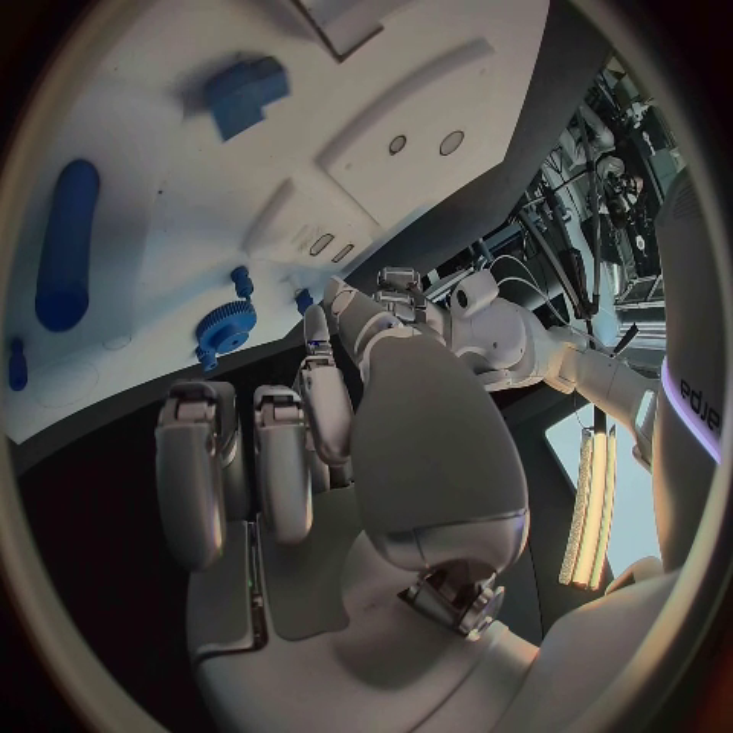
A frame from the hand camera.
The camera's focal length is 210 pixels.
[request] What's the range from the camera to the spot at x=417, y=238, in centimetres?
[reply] 28.9cm
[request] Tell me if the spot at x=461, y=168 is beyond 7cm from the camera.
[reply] yes
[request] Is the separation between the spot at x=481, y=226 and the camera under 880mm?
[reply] yes
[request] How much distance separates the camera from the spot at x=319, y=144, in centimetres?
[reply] 8.1cm
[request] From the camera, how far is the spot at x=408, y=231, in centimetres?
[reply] 24.5cm
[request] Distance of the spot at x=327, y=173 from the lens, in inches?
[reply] 3.8in
